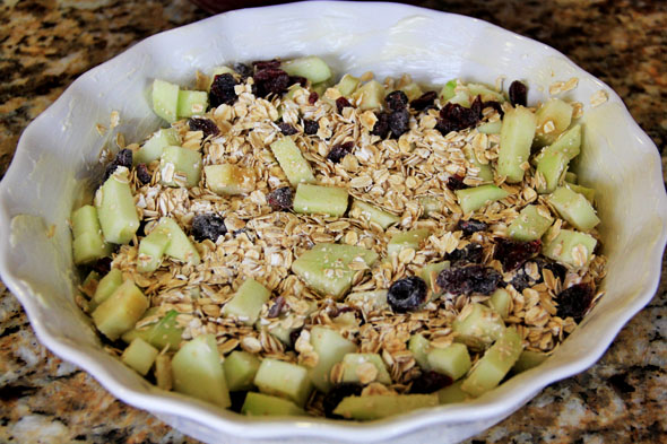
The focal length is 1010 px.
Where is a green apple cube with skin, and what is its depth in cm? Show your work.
Position in the image: (383, 406)
Edges: (334, 410), (438, 400)
Size in pixels = √((438 - 334)² + (410 - 400)²) = 104 px
Real size ≈ 3.7 cm
Depth = focal length × real size / size in pixels = 1010 × 3.7 / 104 = 35.9 cm
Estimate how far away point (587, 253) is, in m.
0.42
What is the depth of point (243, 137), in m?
0.47
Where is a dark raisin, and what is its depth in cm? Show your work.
Position in the image: (468, 280)
Edges: (435, 280), (501, 279)
Size in pixels = √((501 - 435)² + (280 - 279)²) = 66 px
Real size ≈ 2.6 cm
Depth = focal length × real size / size in pixels = 1010 × 2.6 / 66 = 39.8 cm
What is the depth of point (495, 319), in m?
0.39
